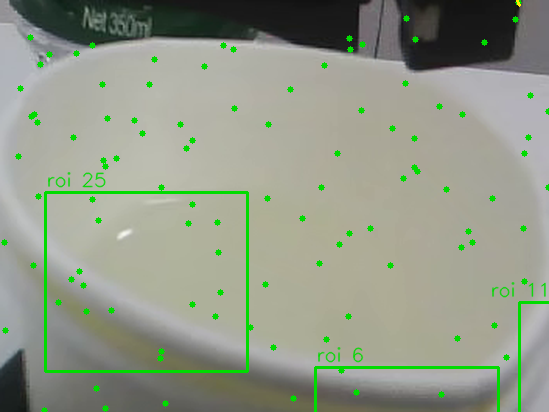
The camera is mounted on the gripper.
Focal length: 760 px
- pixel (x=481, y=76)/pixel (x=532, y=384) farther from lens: pixel (x=481, y=76)
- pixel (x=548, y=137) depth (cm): 43.6
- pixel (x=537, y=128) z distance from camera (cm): 44.4
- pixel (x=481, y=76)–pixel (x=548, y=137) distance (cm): 8.3
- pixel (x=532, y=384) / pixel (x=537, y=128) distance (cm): 21.5
